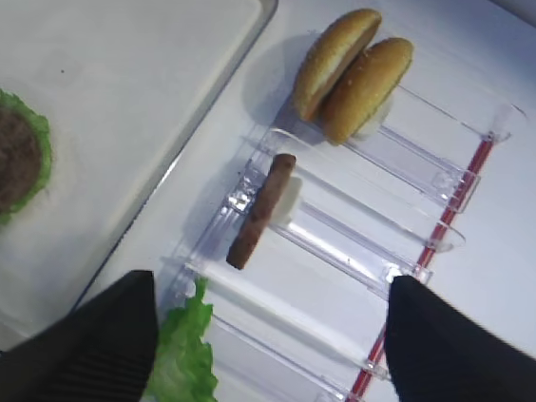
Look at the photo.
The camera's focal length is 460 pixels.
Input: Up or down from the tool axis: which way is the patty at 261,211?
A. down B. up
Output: A
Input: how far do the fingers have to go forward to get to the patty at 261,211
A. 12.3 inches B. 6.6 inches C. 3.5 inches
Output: B
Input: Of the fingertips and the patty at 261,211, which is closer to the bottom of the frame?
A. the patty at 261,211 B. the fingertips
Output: B
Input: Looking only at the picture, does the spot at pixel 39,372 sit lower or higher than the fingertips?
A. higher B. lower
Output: B
